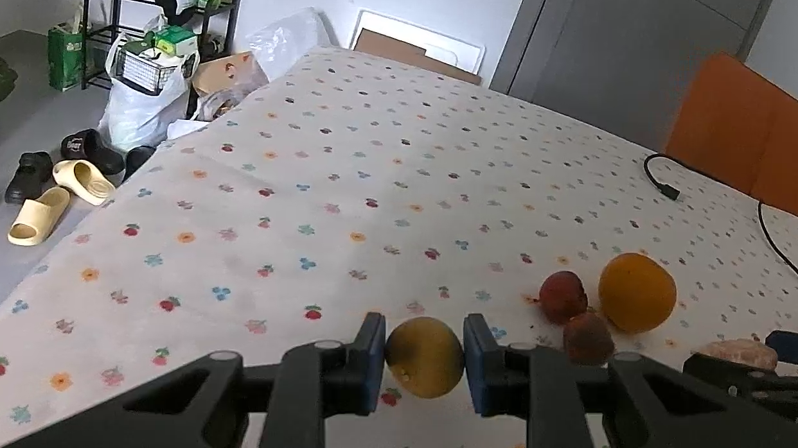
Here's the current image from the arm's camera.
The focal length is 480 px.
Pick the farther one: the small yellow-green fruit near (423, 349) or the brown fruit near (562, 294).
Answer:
brown fruit
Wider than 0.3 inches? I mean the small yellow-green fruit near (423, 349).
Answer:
Yes.
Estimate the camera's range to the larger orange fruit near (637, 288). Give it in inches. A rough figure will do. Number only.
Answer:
9
